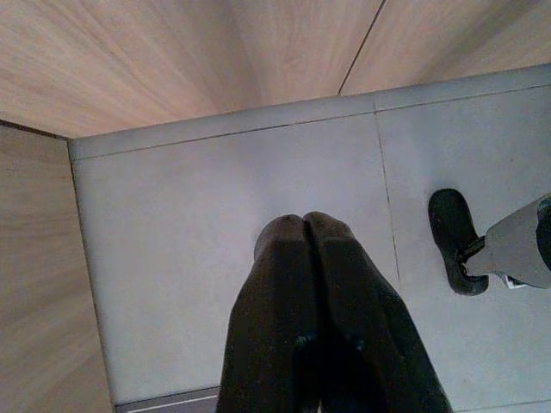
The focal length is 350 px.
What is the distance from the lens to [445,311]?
64.7cm

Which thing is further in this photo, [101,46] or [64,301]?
[64,301]

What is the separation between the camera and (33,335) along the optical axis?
50.2cm

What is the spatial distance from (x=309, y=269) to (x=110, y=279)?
705mm

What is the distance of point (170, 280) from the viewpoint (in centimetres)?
67.1

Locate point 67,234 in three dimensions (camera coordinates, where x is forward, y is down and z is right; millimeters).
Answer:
(619, 51, -376)

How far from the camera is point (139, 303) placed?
675 mm

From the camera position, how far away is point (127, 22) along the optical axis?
11.15 inches

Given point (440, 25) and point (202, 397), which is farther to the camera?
point (202, 397)

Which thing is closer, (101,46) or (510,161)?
(101,46)

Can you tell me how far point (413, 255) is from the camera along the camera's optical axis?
65.0cm

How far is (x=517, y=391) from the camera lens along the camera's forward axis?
65.9 cm

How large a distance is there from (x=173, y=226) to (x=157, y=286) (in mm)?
121

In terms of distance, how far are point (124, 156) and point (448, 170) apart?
613 millimetres

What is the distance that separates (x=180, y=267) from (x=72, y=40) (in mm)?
454

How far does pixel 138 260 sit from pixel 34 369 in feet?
0.766

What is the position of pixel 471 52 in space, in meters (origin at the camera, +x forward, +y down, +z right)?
(0.488, -0.215, 0.272)

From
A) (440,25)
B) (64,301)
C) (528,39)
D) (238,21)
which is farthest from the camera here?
(64,301)

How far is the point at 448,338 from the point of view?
652 millimetres

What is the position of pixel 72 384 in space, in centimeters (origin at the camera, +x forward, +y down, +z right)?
(57.0, 29.4, -33.8)

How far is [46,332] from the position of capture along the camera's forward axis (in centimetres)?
52.9

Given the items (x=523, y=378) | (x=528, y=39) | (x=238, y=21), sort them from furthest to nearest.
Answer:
(x=523, y=378) → (x=528, y=39) → (x=238, y=21)

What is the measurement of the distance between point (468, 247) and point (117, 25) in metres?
0.613
